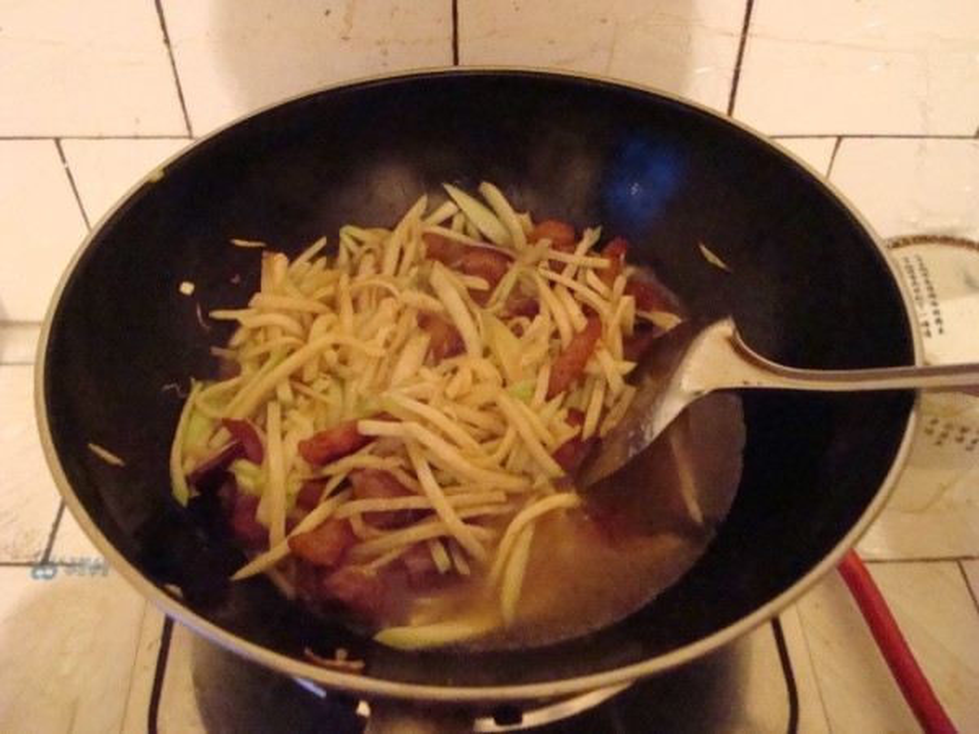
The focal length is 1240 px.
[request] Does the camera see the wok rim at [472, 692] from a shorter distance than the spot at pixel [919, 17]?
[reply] Yes
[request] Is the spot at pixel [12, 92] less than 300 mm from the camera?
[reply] No
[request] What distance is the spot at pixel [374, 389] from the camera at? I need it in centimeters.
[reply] 53.4 cm
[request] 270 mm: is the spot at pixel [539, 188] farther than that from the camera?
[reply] Yes
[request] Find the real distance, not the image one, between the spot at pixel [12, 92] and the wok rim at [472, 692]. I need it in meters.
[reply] 0.366 m
